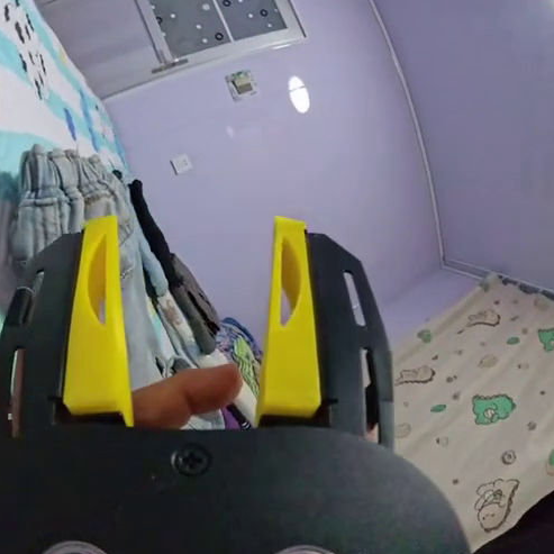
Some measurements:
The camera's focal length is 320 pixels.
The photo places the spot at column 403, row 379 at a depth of 2.2 m.
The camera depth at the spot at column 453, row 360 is 2.2 m.
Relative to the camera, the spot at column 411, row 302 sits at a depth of 3.0 m.
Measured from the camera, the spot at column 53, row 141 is 0.4 m away.
